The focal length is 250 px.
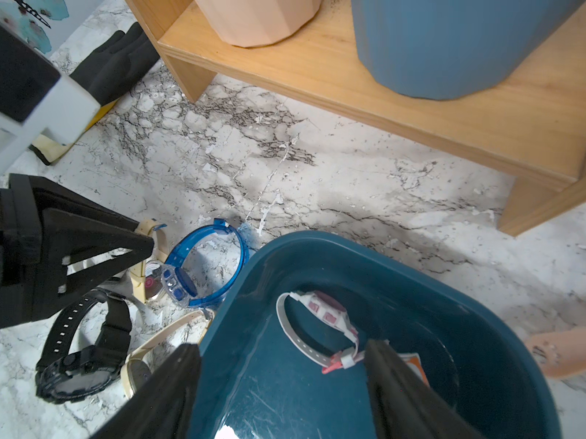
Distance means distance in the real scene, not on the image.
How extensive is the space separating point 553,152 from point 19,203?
0.294m

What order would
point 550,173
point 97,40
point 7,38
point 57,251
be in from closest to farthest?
point 7,38, point 57,251, point 550,173, point 97,40

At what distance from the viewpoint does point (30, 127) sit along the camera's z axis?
0.101 metres

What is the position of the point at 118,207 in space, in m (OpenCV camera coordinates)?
(-0.207, -0.013, 0.274)

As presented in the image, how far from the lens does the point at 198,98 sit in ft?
1.036

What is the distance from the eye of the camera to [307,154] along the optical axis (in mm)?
261

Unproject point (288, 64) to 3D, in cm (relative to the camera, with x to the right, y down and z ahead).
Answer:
(-0.5, -11.9, 20.2)

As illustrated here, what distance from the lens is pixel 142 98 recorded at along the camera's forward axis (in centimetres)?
33.4

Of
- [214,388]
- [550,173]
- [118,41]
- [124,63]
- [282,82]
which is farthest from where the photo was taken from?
[118,41]

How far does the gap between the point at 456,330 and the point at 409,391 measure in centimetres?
11.7

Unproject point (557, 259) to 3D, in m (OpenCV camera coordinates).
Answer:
(0.193, 0.028, 0.198)

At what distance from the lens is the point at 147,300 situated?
21.0 centimetres

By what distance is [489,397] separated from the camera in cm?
15.5

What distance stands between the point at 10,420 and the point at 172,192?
0.247 m

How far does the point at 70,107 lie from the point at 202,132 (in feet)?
0.633

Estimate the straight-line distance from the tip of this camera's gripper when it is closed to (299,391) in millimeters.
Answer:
116

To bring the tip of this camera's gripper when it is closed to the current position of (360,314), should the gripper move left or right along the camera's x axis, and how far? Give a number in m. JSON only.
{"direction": "right", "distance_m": 0.059}

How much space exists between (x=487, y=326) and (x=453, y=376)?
0.209ft

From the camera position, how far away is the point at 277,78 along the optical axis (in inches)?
7.80

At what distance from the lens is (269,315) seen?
0.205m

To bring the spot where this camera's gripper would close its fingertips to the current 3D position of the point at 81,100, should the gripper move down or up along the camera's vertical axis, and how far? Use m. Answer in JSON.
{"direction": "up", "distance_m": 0.103}

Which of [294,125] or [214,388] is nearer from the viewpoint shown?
[214,388]

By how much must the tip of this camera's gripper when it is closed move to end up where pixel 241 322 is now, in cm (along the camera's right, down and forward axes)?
(-3.0, 1.8, 7.7)

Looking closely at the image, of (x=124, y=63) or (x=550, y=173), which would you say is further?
(x=124, y=63)

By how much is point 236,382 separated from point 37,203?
0.585ft

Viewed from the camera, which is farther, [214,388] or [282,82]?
[282,82]

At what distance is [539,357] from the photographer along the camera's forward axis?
0.164m
